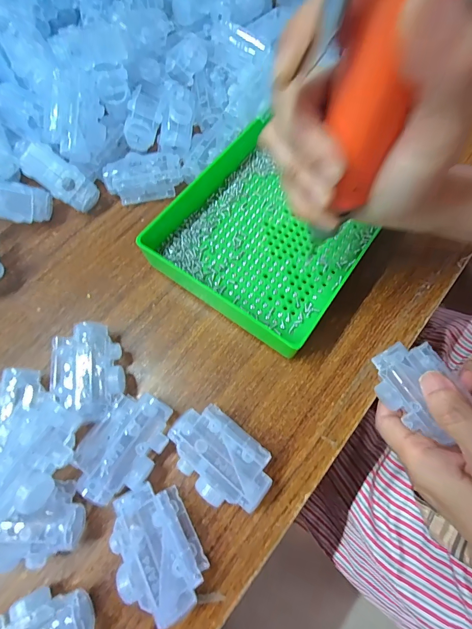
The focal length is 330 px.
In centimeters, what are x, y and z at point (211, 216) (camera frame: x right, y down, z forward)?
(-2.1, -8.6, 29.2)

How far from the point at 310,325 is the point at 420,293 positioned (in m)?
0.101

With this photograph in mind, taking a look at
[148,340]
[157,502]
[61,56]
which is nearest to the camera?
[157,502]

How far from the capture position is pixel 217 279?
0.271m

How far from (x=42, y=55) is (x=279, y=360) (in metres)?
0.328

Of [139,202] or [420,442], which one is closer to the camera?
[420,442]

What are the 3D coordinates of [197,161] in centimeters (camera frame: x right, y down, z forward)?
(-3.5, -13.8, 30.0)

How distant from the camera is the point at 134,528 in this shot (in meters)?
0.191

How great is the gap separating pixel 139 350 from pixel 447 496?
8.68 inches

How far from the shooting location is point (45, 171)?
0.928ft

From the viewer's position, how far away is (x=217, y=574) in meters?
0.205

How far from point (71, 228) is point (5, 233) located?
59 mm

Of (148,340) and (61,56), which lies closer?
(148,340)

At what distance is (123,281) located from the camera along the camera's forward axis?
284 millimetres

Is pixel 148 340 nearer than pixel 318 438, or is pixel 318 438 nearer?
pixel 318 438

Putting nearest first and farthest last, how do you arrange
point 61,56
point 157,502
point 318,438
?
1. point 157,502
2. point 318,438
3. point 61,56

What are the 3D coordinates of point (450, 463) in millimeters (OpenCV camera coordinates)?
(123, 86, 192)

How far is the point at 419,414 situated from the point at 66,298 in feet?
0.922

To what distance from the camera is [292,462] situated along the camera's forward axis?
0.750 ft

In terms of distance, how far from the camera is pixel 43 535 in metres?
0.192

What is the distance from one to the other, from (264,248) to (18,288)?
0.696 feet

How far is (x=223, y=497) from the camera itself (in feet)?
0.665

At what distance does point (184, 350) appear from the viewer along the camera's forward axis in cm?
26.3
